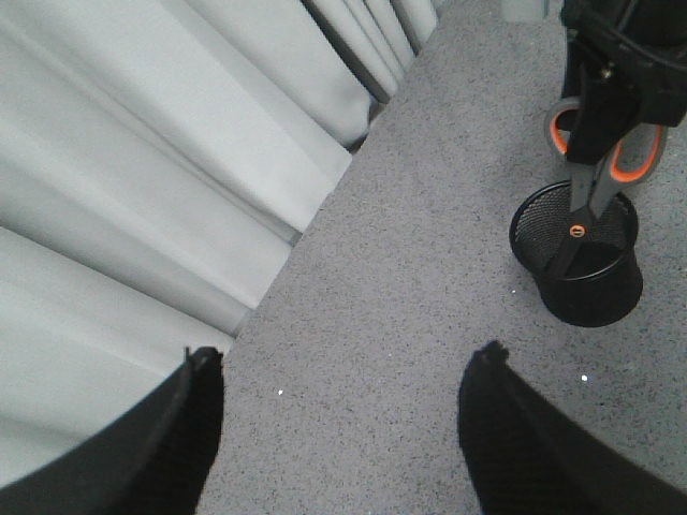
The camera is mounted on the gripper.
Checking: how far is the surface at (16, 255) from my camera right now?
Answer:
432 mm.
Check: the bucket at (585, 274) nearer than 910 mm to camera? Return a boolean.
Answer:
True
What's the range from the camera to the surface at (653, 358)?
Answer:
415 mm.
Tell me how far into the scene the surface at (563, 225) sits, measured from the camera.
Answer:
425 mm.
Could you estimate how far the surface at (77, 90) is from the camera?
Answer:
453 mm.
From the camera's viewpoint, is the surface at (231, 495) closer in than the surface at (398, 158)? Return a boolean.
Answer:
True
